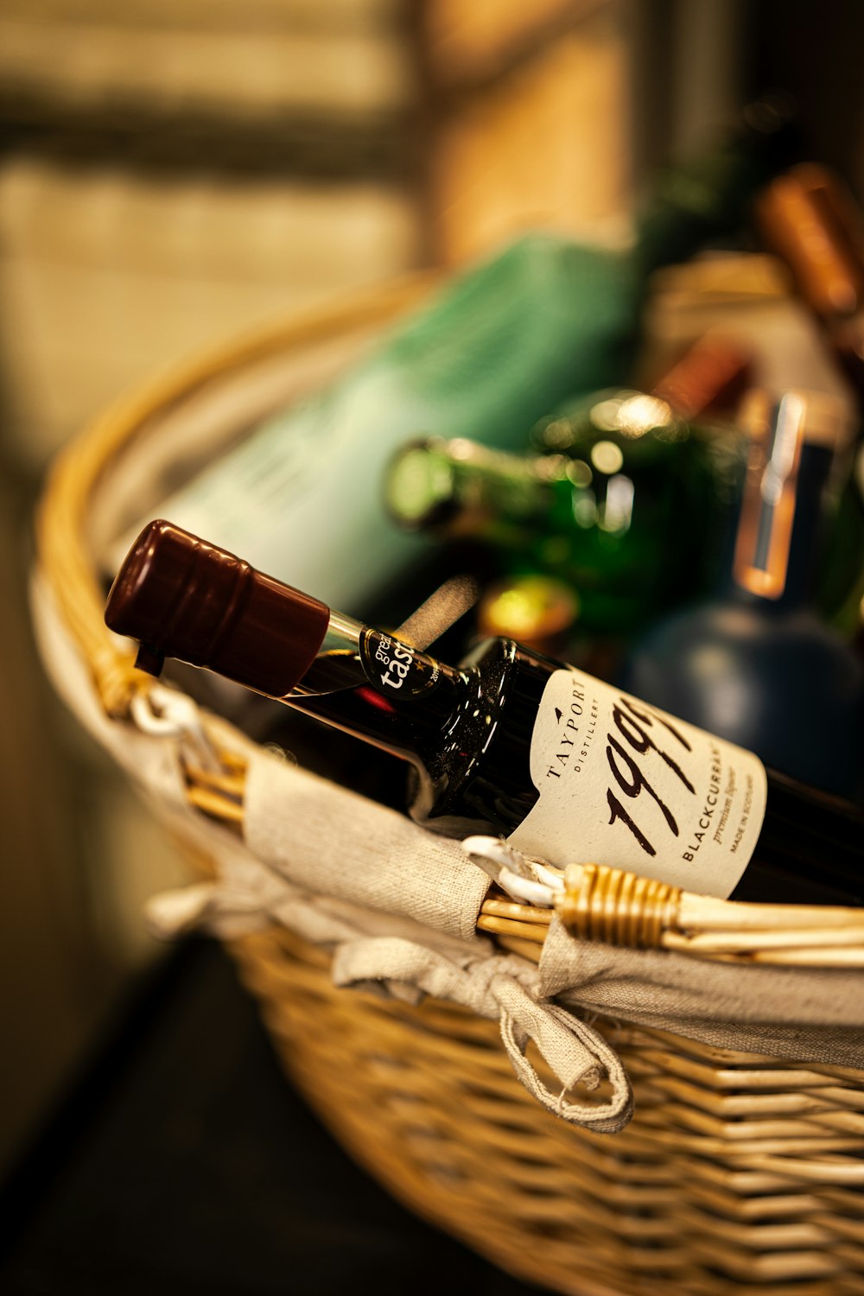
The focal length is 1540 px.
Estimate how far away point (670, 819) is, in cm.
40.0
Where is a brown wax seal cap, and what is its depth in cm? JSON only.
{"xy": [214, 612], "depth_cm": 37.2}
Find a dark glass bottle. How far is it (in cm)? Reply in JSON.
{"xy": [594, 492], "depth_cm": 55.9}
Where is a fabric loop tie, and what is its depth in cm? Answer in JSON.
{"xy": [562, 1059], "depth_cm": 38.4}
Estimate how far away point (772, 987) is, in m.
0.371
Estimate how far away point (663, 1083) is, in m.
0.416
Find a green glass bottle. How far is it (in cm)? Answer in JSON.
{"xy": [456, 384], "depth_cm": 61.0}
